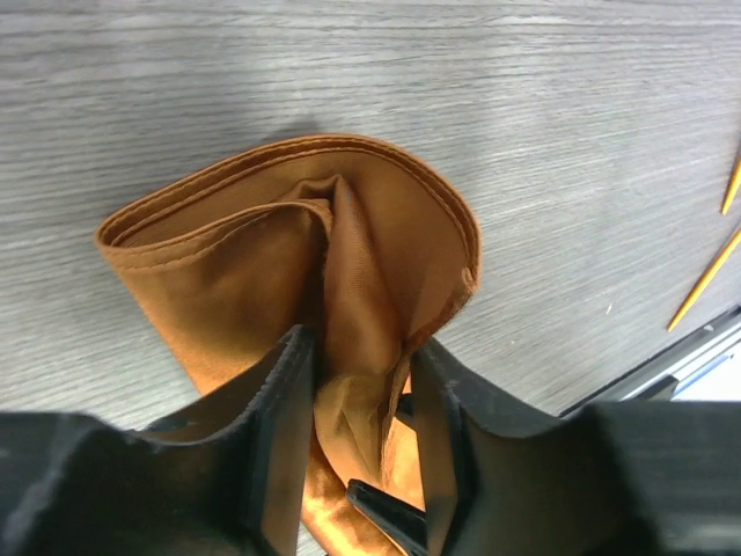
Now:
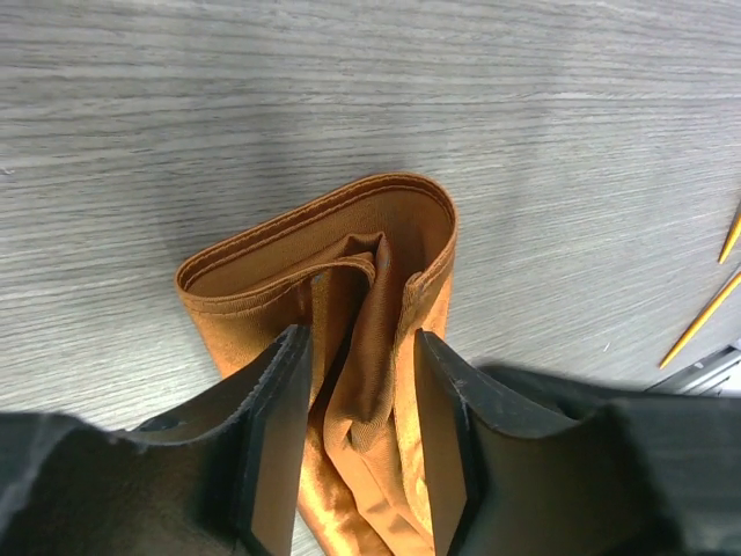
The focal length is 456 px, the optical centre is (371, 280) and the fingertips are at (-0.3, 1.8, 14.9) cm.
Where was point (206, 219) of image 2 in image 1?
[129, 167]
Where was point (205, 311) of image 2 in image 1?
[130, 265]
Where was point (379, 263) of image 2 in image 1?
[338, 208]
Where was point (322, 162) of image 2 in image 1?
[261, 98]
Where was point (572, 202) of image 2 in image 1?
[556, 145]
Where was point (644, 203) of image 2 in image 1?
[636, 146]
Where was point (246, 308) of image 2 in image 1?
[175, 258]
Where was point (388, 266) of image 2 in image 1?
[350, 212]
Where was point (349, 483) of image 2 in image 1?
[334, 465]
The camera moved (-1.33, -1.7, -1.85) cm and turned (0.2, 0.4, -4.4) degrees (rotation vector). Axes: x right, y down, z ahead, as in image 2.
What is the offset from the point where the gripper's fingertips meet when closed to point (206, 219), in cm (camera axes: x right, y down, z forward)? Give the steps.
Match in image 1: (129, 167)
Lens distortion: small
Without the rotation = (129, 167) rotated by (-0.2, -0.4, 4.4) degrees = (134, 150)
Shift in x = 134 - 206 = -72 px
Pixels from centre = 134 - 371 = -237 px
Depth = (focal length * move right - pixels from centre * move ahead) / shift = (456 * (-1.33) - (-237) * (-1.85)) / (-72) = (-606.48 - 438.45) / (-72) = -1044.93 / (-72) = 14.5 cm
Right of the camera = (x - centre x) * depth / focal length = (206 - 371) * 14.5 / 456 = -5.2 cm
Down from the camera = (y - centre y) * depth / focal length = (219 - 280) * 14.5 / 456 = -1.9 cm
From the fingertips = (right, down, depth) - fingertips = (-5.2, -1.9, 14.5) - (-0.3, 1.8, 14.9) = (-4.9, -3.7, -0.4) cm
Would the fingertips close on that exact spot? no
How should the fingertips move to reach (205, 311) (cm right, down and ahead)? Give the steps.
Match in image 1: (130, 265)
Lens distortion: small
Without the rotation = (130, 265) rotated by (-0.2, -0.4, 4.4) degrees = (128, 248)
Shift in x = 128 - 205 = -77 px
Pixels from centre = 128 - 371 = -243 px
Depth = (focal length * move right - pixels from centre * move ahead) / shift = (456 * (-1.33) - (-243) * (-1.85)) / (-77) = (-606.48 - 449.55) / (-77) = -1056.03 / (-77) = 13.7 cm
Right of the camera = (x - centre x) * depth / focal length = (205 - 371) * 13.7 / 456 = -5.0 cm
Down from the camera = (y - centre y) * depth / focal length = (311 - 280) * 13.7 / 456 = 0.9 cm
From the fingertips = (right, down, depth) - fingertips = (-5.0, 0.9, 13.7) - (-0.3, 1.8, 14.9) = (-4.7, -0.9, -1.2) cm
Would the fingertips close on that exact spot? maybe
